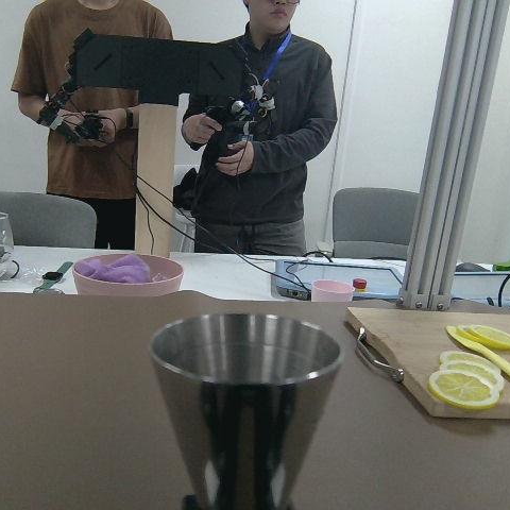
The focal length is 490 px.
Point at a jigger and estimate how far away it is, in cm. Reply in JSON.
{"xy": [260, 398], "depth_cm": 13.1}
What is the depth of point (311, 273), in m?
1.162
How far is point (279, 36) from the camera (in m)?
1.489
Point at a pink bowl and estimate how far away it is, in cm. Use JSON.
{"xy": [162, 266], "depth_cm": 94.6}
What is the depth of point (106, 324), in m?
0.604
